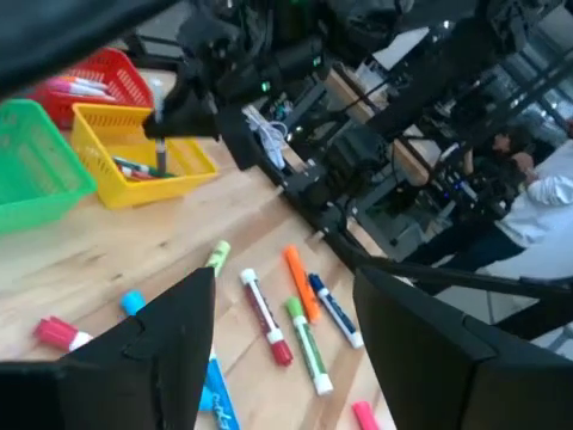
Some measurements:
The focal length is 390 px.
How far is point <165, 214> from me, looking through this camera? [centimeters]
Roughly 46 cm.
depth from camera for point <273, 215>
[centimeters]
It's 64 cm away.
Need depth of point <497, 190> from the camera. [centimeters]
I'd say 183 cm.
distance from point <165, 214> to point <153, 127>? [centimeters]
It comes to 11 cm.
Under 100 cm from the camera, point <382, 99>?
nope
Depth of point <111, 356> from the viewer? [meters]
Estimated at 0.06 m.
